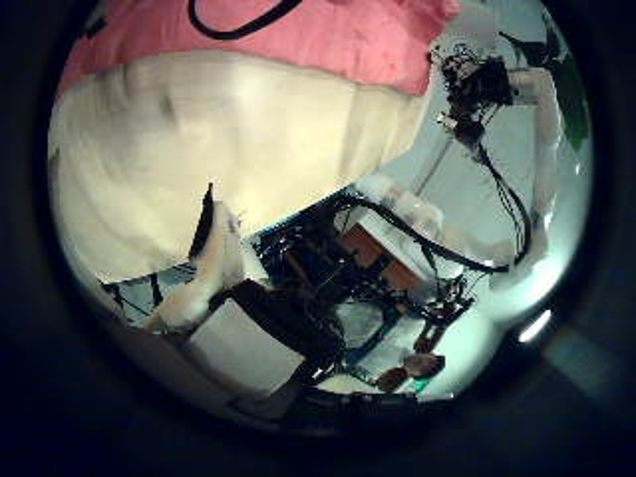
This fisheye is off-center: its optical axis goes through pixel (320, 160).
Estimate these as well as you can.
Q1. How far into the scene is the spot at pixel (380, 62), counting from the camera?
A: 12 inches
B: 7 inches
C: 5 inches
A1. B

Q2. From the camera, how far is the spot at pixel (221, 154)?
A: 9 inches
B: 6 inches
A2. B

Q3. If I'm looking through this camera, how far away is the spot at pixel (324, 34)?
A: 5 inches
B: 22 inches
C: 2 inches
D: 10 inches
A3. A

Q4. Is the spot at pixel (279, 28) nearer the camera than the spot at pixel (426, 106) is?
A: Yes
B: No
A4. A

Q5. The spot at pixel (205, 148) — depth?
A: 8 inches
B: 3 inches
C: 5 inches
A5. C

